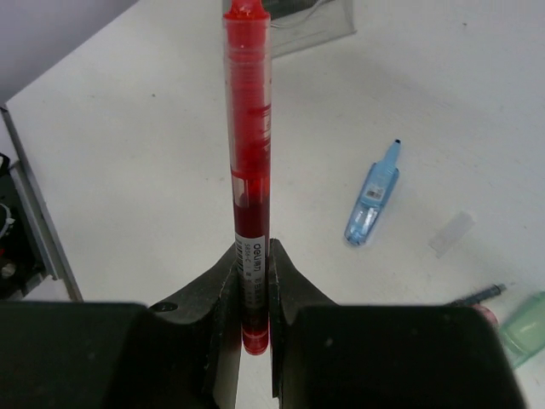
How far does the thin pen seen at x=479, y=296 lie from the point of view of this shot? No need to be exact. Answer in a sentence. The depth of the thin pen seen at x=479, y=296 is 26cm.
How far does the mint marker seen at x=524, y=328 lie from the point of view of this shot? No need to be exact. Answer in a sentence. The depth of the mint marker seen at x=524, y=328 is 23cm.
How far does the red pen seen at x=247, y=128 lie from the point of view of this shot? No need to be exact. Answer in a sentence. The depth of the red pen seen at x=247, y=128 is 7cm.
